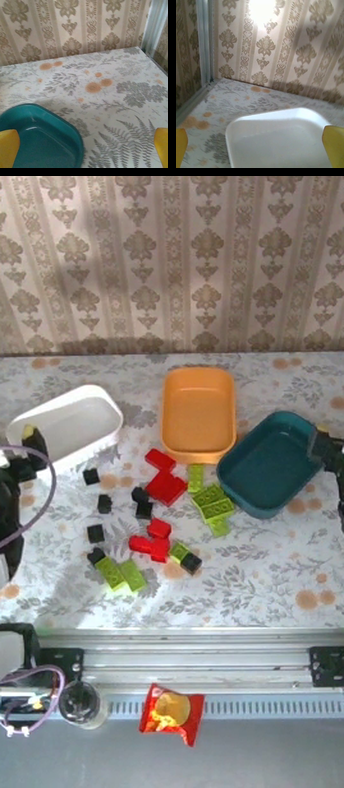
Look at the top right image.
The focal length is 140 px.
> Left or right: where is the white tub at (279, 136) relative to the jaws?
Right
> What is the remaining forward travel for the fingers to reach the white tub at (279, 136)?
184 millimeters
